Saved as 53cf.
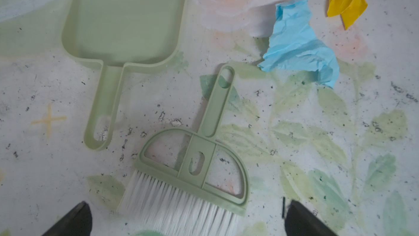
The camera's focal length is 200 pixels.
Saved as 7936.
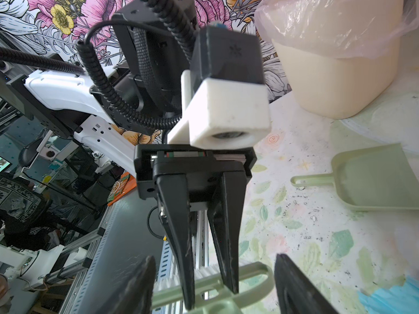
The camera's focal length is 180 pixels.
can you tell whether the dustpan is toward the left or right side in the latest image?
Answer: right
